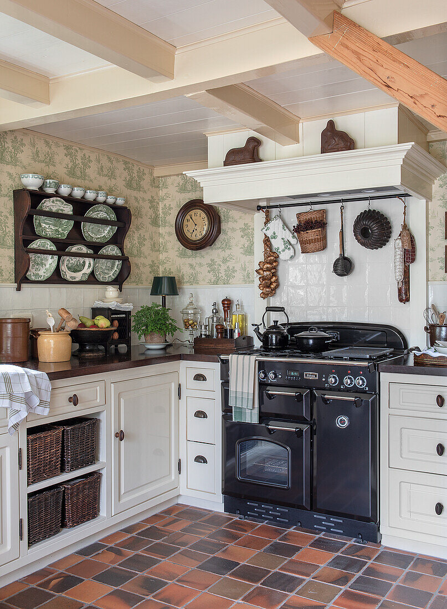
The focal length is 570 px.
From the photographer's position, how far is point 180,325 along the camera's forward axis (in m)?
4.66

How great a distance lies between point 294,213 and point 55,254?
1648mm

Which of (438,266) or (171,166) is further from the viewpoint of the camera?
(171,166)

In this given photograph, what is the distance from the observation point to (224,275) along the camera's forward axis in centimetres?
440

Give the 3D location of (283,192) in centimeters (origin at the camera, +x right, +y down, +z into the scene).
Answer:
(36, -67, 340)

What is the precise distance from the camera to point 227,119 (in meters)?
3.40

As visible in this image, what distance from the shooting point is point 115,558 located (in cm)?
296

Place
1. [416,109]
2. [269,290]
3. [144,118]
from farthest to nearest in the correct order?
[269,290], [144,118], [416,109]

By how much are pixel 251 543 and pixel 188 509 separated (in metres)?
0.67

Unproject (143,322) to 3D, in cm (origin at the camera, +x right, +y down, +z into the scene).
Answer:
(-56, 13, 398)

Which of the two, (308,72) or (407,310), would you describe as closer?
(308,72)

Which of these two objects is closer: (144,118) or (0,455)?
(0,455)

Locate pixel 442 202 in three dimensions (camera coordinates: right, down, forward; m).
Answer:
(1.37, -0.63, 3.55)

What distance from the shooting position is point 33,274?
359 centimetres

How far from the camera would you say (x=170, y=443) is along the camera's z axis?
3.69 meters

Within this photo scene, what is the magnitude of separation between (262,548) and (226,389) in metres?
0.94

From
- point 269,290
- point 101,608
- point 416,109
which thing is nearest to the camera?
point 416,109

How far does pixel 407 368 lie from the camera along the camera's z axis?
2.96 meters

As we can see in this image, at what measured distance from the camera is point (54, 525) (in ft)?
9.44

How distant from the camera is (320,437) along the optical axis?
3199 mm

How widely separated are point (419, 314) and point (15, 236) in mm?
2541

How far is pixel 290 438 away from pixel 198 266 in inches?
69.7

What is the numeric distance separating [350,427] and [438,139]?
1.89 m
